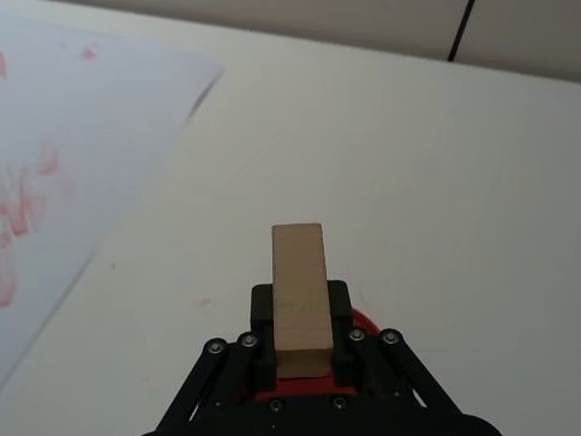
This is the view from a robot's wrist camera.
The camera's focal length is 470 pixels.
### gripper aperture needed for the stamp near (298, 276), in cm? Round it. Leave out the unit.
2

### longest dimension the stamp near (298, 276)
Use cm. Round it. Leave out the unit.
5

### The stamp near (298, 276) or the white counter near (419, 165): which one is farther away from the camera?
white counter

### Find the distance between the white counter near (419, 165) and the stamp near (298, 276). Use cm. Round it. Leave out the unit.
14

